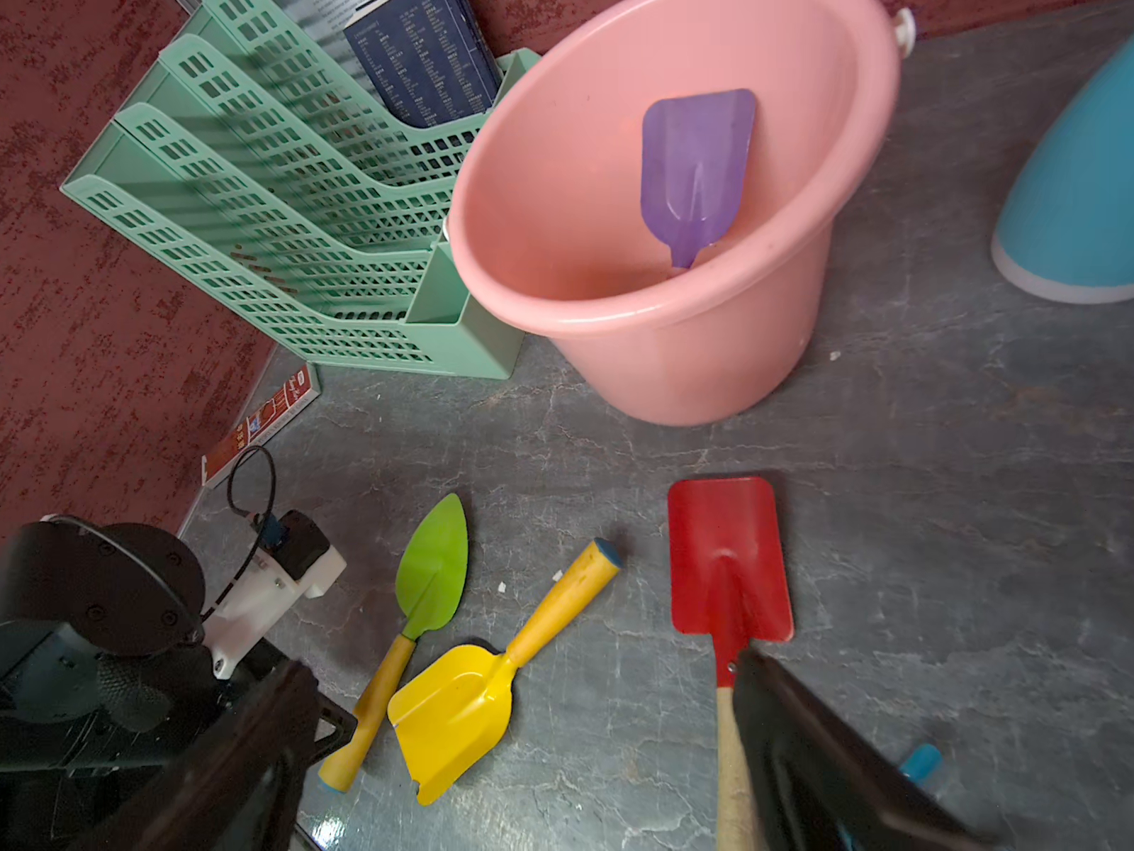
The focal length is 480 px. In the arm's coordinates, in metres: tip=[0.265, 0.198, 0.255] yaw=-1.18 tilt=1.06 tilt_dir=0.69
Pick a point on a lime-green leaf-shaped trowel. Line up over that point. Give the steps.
Lime-green leaf-shaped trowel: at (431, 577)
Going straight down, the gripper lands at: (711, 705)
Offset right in the picture: about -0.215 m
Offset up in the picture: about 0.088 m
Picture right, in the arm's axes = (cos(yaw), sin(yaw)) = (cos(-1.18), sin(-1.18)) = (0.381, -0.925)
Picture up, in the arm's axes = (-sin(yaw), cos(yaw)) = (0.925, 0.381)
Move = offset right * picture right + offset up * picture up = -0.215 * (0.381, -0.925) + 0.088 * (0.925, 0.381) = (-0.001, 0.232) m
Target = tip + move = (0.265, 0.198) + (-0.001, 0.232) = (0.264, 0.430) m
Length of the move = sqrt((-0.001)^2 + 0.232^2) = 0.232 m
Lined up already (within 0.02 m)? 0.232 >= 0.02, so no
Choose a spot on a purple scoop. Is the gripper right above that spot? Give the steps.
Purple scoop: at (695, 131)
Going straight down, the gripper lands at: (711, 705)
Offset right in the picture: about 0.063 m (measured in the arm's xy plane; from this camera angle, the point appears left of the landing spot)
Offset up in the picture: about 0.290 m
Picture right, in the arm's axes = (cos(yaw), sin(yaw)) = (cos(-1.18), sin(-1.18)) = (0.381, -0.925)
Picture up, in the arm's axes = (-sin(yaw), cos(yaw)) = (0.925, 0.381)
Move = offset right * picture right + offset up * picture up = 0.063 * (0.381, -0.925) + 0.290 * (0.925, 0.381) = (0.292, 0.052) m
Target = tip + move = (0.265, 0.198) + (0.292, 0.052) = (0.557, 0.250) m
Length of the move = sqrt(0.292^2 + 0.052^2) = 0.297 m
Lined up (within 0.02 m)? 0.297 >= 0.02, so no
